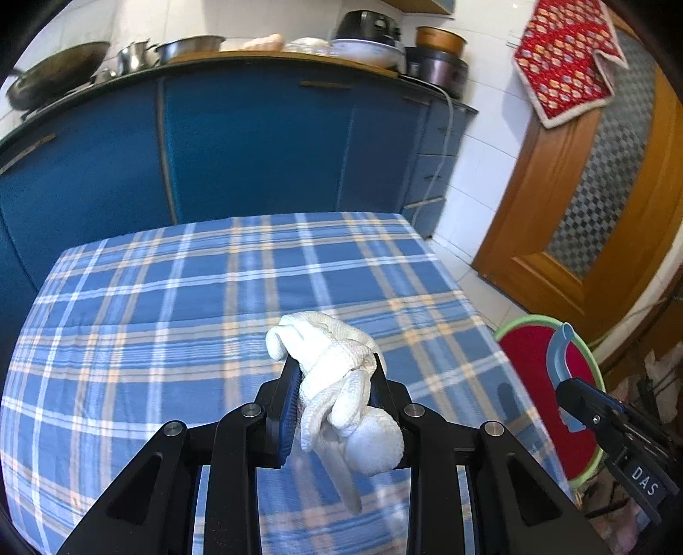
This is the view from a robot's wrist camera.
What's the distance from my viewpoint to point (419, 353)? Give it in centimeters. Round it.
about 21 cm
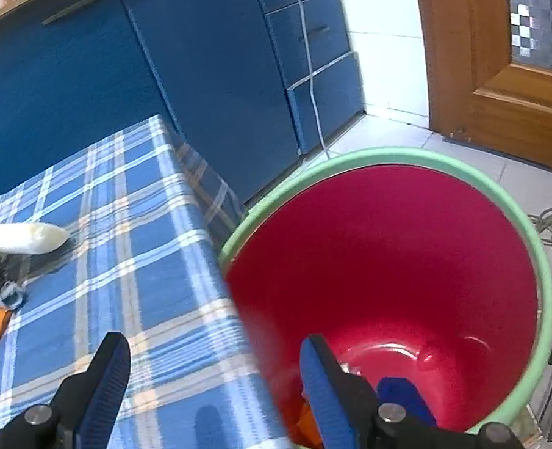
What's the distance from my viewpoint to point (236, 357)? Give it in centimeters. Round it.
about 17 cm
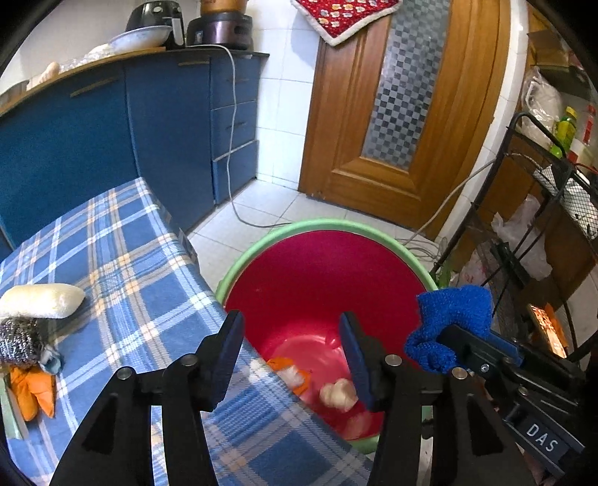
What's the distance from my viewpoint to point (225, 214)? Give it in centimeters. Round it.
about 113 cm
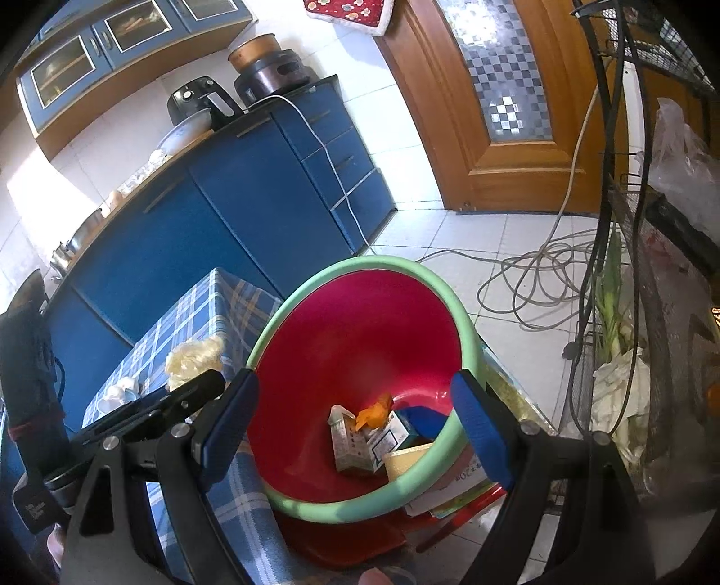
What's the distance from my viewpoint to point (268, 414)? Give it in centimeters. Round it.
about 29 cm
